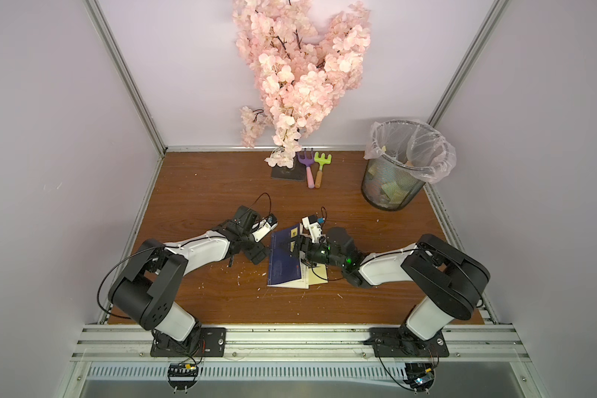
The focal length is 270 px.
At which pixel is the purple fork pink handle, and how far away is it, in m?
(306, 161), 1.184 m
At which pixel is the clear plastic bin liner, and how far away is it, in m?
(415, 147), 0.957 m
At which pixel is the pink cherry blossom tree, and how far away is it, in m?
(294, 79), 0.674 m
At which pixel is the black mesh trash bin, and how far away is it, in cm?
(402, 157), 103.3 cm
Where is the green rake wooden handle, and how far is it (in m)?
(321, 160), 1.184 m
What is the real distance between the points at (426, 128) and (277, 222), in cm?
60.1
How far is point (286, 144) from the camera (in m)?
0.759
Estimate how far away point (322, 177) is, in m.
1.117
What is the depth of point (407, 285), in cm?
86.0
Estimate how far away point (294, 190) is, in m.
1.103
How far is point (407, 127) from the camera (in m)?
0.948
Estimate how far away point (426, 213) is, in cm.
103.9
